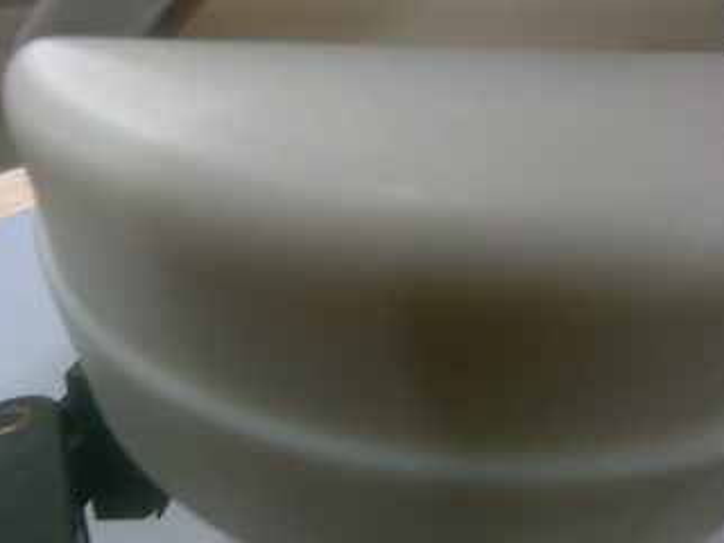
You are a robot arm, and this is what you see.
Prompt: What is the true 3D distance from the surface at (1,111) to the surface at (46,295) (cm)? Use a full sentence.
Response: The surface at (1,111) and the surface at (46,295) are 124.2 centimeters apart.

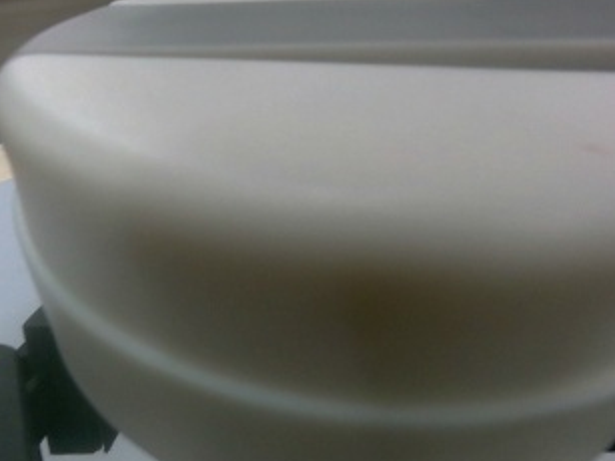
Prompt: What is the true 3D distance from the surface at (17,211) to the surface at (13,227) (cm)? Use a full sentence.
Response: The surface at (17,211) and the surface at (13,227) are 1.2 centimeters apart.

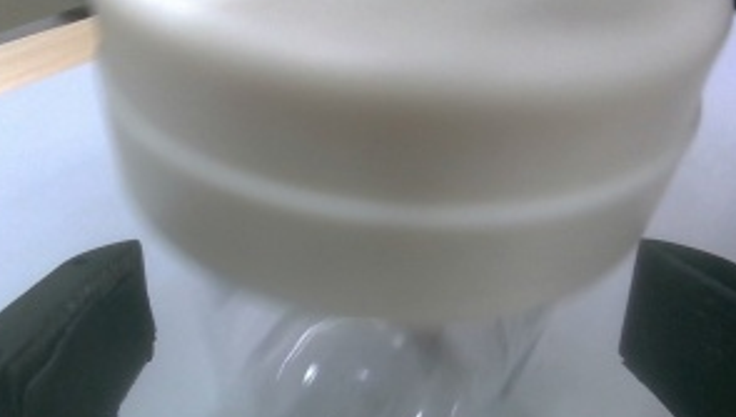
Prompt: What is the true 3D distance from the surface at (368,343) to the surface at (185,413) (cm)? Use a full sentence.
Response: The surface at (368,343) and the surface at (185,413) are 5.5 centimeters apart.

